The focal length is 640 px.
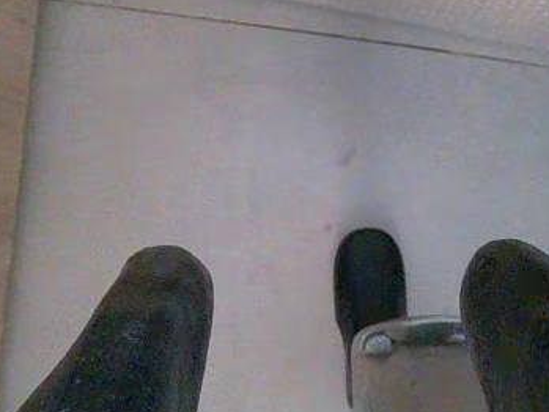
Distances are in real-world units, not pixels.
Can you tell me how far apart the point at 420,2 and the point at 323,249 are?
24.6 cm

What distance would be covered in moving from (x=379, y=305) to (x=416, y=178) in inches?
5.08

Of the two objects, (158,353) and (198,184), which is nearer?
(158,353)

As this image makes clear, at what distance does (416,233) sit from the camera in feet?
2.040

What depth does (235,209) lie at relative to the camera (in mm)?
635

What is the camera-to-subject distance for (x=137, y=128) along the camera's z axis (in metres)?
0.637

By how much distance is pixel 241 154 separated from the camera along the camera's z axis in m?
0.632

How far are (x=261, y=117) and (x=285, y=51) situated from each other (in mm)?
67

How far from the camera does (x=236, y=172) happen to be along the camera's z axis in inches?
24.92

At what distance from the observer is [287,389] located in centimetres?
63.6

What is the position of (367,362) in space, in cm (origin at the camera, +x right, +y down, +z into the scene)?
(5.0, 8.4, 33.6)

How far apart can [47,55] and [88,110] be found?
65 millimetres

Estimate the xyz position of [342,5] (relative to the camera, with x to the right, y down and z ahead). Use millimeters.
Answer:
(60, -177, 572)

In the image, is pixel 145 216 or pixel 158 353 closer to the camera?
pixel 158 353

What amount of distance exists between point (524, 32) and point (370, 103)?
15.1 centimetres

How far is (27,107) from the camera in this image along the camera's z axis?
0.619 meters

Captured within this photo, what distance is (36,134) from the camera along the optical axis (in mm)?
640

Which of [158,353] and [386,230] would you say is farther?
[386,230]

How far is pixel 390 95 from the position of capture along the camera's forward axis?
617 millimetres

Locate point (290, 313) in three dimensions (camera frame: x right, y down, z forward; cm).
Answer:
(1.5, 10.9, 63.5)

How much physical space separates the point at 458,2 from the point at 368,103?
14.6 cm
